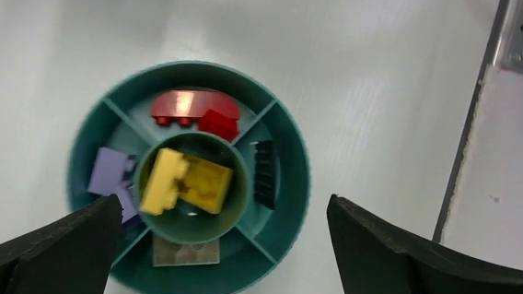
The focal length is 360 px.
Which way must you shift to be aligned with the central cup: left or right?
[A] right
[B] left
[B]
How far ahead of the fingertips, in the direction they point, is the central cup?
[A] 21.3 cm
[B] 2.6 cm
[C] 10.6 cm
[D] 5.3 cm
[B]
